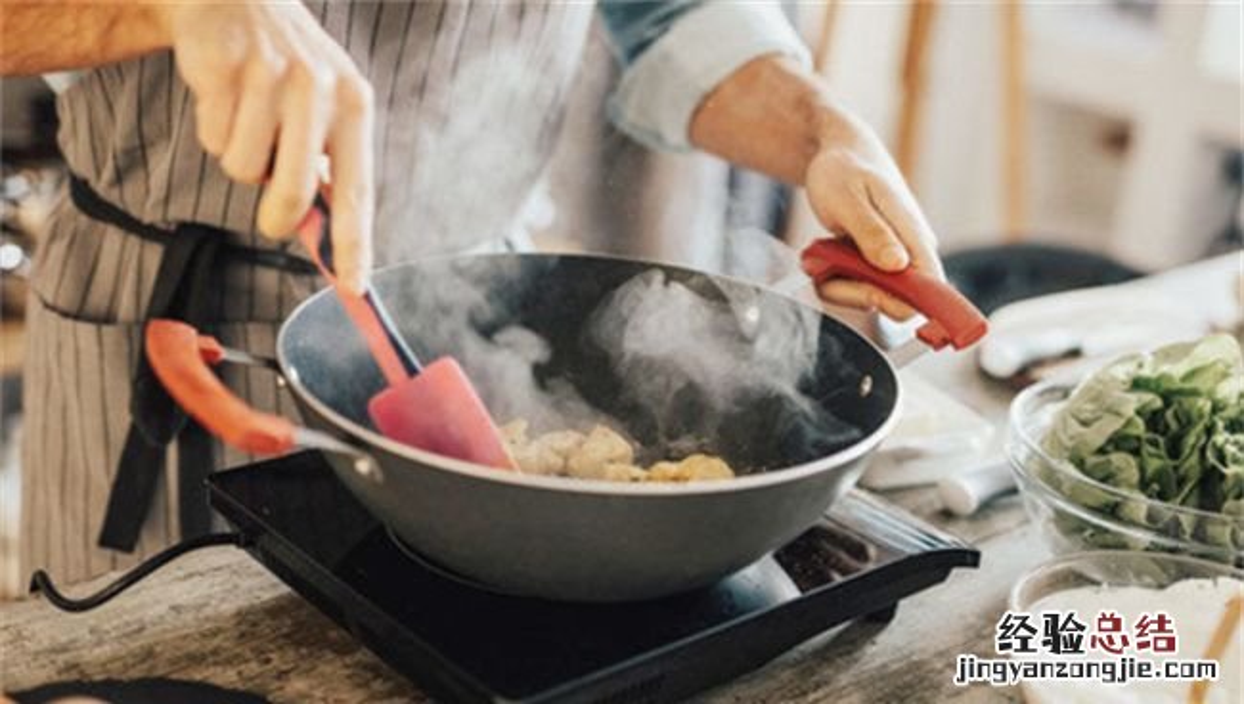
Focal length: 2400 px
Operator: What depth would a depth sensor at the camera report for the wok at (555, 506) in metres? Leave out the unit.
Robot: 1.22
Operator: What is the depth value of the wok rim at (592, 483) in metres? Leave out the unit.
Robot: 1.22
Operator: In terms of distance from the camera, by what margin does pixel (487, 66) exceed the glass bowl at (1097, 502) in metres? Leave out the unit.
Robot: 0.25
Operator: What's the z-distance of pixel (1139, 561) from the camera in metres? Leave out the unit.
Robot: 1.42
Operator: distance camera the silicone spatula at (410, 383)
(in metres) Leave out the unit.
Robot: 1.31
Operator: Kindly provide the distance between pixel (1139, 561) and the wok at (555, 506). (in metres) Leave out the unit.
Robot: 0.40
